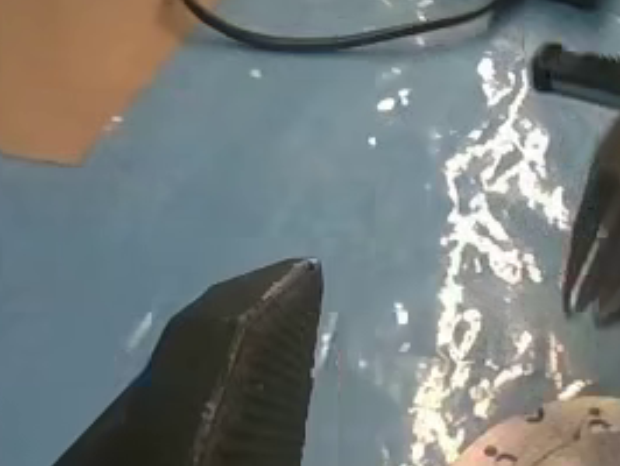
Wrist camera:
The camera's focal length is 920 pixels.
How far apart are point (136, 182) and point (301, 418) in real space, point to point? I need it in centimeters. 28.9 centimetres
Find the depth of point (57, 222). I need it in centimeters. 35.8 centimetres
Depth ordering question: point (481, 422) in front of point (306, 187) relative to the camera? yes
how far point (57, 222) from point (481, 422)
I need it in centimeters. 17.4 centimetres
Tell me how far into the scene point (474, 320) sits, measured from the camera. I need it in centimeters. 32.3 centimetres
